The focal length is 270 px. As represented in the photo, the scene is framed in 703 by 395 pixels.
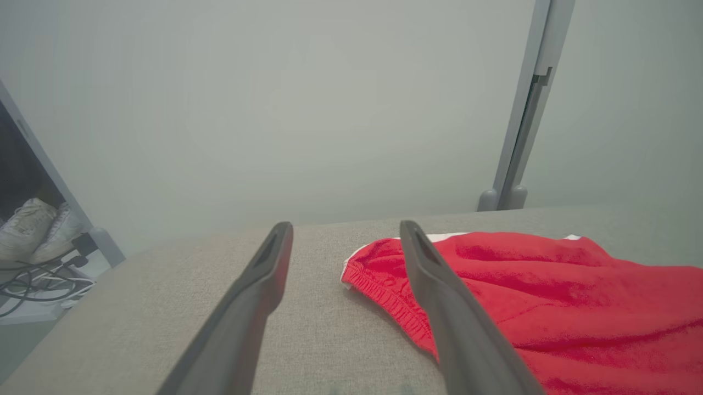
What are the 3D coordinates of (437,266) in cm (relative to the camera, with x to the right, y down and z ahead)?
(2.6, 1.7, 8.1)

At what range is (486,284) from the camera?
21.5cm

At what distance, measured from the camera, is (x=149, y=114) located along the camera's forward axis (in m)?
0.489

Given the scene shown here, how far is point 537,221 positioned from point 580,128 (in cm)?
40.2

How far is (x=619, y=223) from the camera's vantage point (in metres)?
0.312

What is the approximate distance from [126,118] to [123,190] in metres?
0.167

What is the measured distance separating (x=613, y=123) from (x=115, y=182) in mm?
1073

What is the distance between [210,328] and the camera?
2.47 inches

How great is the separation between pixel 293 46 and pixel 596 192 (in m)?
0.778

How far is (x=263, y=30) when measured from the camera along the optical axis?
43.4cm

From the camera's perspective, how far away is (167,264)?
31.6cm

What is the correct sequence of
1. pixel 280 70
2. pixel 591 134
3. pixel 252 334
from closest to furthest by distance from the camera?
pixel 252 334 → pixel 280 70 → pixel 591 134

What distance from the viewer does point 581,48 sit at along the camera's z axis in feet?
1.578

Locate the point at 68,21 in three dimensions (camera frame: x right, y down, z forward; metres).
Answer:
(-0.442, -0.297, 0.396)

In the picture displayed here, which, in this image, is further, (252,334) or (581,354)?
(581,354)

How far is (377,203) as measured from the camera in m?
0.635

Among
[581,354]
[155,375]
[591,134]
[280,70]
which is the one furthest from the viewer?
[591,134]

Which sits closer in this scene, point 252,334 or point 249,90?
point 252,334

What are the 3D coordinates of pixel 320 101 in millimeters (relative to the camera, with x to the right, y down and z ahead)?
(-54, -201, 503)

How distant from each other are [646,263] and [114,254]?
3.251 feet

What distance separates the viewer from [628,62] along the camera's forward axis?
1.607ft

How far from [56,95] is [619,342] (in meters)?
0.807

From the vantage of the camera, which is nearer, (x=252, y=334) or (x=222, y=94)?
(x=252, y=334)
